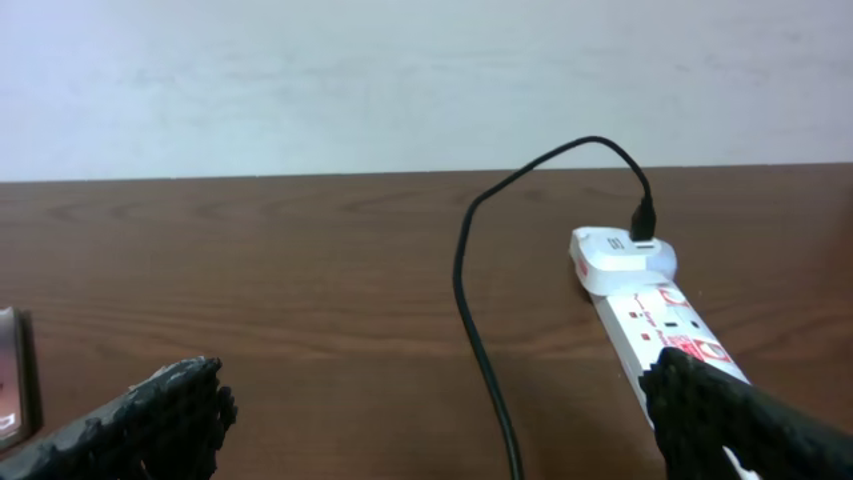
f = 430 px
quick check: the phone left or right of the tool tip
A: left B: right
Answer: A
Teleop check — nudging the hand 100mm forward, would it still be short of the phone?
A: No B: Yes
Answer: B
